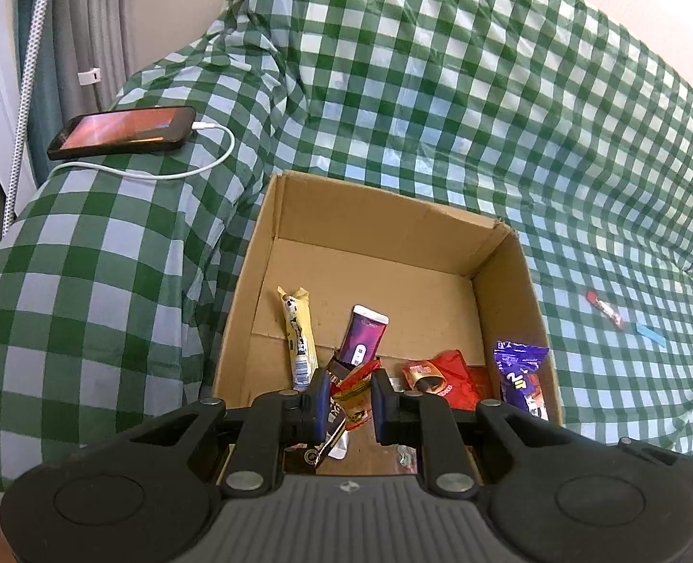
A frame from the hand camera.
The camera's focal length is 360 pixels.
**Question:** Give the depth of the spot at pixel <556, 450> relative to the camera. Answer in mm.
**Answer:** 62 mm.

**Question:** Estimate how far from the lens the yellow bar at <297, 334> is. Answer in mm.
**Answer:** 326 mm.

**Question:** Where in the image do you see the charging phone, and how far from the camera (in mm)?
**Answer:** <122, 133>, 280 mm

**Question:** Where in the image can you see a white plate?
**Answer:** There isn't a white plate in this view.

